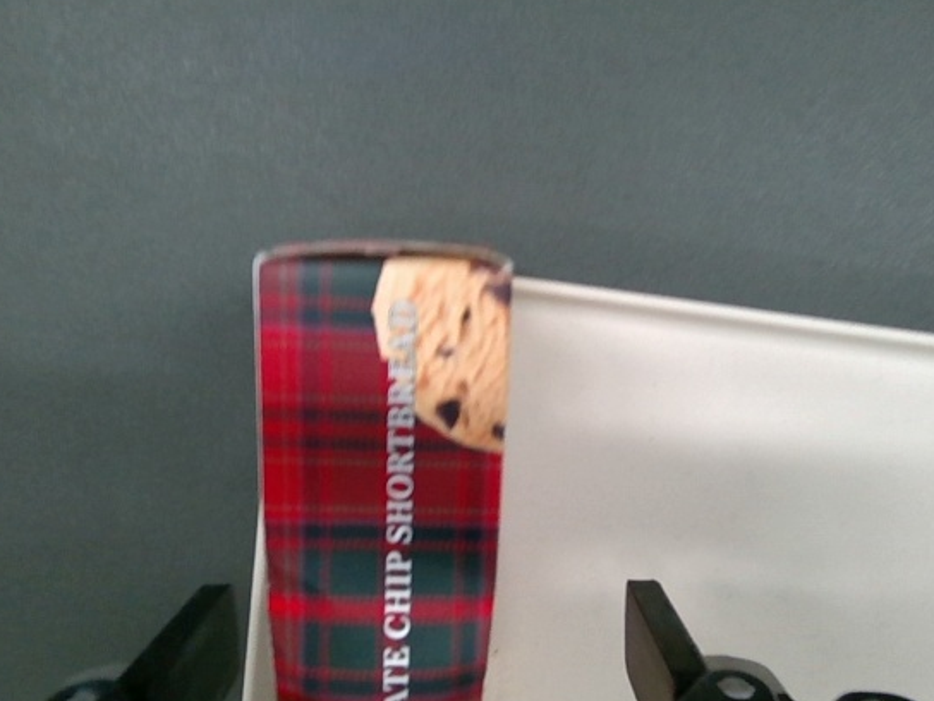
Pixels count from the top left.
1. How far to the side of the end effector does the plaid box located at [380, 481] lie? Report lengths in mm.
left: 4 millimetres
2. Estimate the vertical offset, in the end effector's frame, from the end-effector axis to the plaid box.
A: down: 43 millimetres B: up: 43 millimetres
B
